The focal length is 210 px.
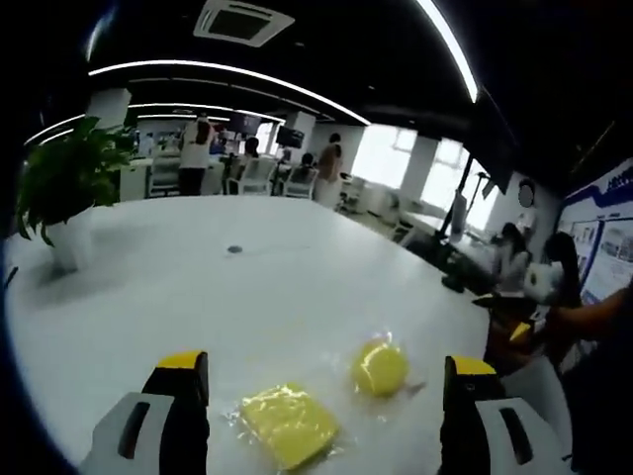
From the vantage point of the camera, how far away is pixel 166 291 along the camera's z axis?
0.961 feet

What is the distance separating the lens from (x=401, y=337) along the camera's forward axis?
0.370m

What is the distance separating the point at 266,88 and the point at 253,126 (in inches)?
85.81

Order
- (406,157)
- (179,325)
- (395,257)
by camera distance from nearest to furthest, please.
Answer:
(179,325) < (395,257) < (406,157)

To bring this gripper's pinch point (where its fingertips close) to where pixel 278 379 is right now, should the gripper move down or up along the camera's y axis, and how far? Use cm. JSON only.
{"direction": "down", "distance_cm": 10.6}

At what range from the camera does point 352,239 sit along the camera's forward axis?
809mm

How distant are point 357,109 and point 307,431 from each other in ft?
17.720

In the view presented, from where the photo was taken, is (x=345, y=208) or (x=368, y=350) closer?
(x=368, y=350)

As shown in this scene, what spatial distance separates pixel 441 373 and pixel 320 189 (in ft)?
11.828

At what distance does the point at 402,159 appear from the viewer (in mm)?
4479

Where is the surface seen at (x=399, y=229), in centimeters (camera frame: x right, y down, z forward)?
(87.4, -36.0, 243.3)

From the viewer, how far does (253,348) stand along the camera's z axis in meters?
0.266

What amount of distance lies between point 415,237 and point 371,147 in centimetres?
390.6

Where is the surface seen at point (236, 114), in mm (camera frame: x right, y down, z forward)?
(-1348, -2154, 2359)

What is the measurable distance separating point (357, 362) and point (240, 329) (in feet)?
0.590

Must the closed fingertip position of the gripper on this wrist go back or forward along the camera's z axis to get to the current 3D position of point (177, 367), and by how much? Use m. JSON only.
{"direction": "back", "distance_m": 0.054}

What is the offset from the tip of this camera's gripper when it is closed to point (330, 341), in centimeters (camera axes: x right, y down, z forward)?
(0.8, 8.4, 19.8)

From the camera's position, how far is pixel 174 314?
262 millimetres

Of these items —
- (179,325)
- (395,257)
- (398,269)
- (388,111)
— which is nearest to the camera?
(179,325)

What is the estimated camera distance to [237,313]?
1.044 ft

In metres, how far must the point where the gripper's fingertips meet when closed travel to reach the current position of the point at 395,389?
0.186

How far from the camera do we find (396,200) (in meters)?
4.429

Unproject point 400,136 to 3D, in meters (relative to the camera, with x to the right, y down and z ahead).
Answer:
(1.827, -3.077, 4.380)

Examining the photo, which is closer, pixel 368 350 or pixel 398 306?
pixel 368 350

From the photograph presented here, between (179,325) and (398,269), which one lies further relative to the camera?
(398,269)

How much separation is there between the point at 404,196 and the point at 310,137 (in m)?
3.726

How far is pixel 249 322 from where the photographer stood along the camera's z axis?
12.22 inches
